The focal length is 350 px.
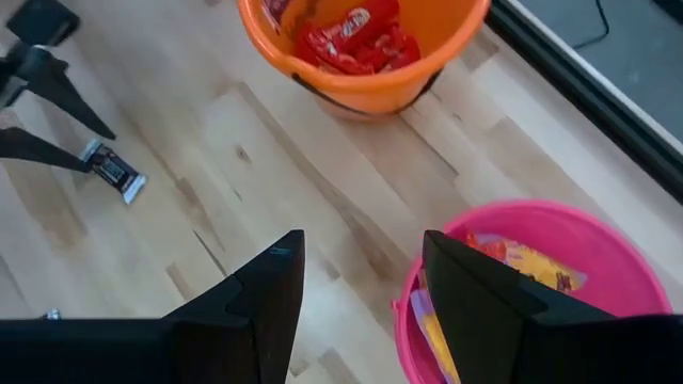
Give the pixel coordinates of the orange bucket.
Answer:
(363,53)

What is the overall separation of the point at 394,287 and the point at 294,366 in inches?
4.46

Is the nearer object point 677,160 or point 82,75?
point 677,160

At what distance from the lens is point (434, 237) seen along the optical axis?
3.93 inches

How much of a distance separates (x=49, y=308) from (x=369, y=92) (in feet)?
1.225

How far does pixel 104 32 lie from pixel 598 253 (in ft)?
1.701

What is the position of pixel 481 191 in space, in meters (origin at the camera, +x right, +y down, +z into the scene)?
(0.131, 0.002, 0.321)

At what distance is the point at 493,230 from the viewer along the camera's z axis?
0.248 meters

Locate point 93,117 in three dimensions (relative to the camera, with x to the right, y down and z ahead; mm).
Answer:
(-228, -66, 317)

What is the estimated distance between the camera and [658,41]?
1.181m

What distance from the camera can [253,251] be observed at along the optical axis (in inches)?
13.02

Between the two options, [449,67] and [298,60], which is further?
[449,67]

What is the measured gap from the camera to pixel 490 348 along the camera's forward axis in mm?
71

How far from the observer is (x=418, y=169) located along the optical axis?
1.085 feet

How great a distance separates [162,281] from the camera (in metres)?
0.333

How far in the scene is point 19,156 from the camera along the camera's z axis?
0.294 metres

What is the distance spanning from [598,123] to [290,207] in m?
0.298

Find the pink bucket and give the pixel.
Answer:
(608,256)

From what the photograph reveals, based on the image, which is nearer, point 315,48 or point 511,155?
point 315,48
